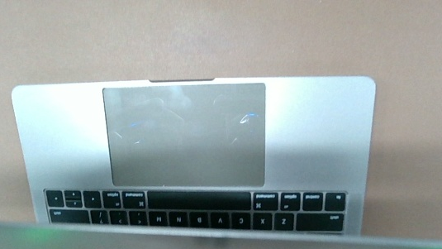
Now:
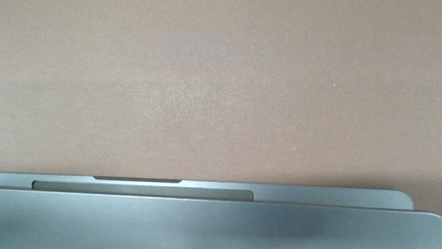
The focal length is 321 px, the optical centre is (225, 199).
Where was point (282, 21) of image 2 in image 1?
out of view
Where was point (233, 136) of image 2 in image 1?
[249, 45]
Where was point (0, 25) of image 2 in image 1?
out of view
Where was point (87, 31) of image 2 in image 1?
out of view
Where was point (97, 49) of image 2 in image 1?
out of view
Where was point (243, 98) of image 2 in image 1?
[255, 15]
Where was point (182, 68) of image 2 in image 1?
out of view
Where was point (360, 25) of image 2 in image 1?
out of view
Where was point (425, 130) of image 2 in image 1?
[386, 31]
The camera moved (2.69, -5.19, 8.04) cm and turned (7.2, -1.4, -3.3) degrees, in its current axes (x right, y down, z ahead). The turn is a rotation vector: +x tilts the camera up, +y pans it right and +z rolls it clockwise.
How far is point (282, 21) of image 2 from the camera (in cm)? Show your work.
In image 1: out of view, so can't triangulate
Estimated depth ≈ 17.3 cm
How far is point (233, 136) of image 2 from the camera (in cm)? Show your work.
In image 1: (249, 45)
Lens distortion: small
With the camera's turn undone = (249, 45) rotated by (-7.2, 1.4, 3.3) degrees = (263, 93)
Disparity in y = 93 − 136 = -43 px
Pixels from centre = 93 − 199 = -106 px
Depth = (focal length × move down − pixels from centre × move ahead) / disparity = (321 × (-5.19) − (-106) × 8.04) / (-43) = (-1665.99 − (-852.24)) / (-43) = -813.75 / (-43) = 18.9 cm
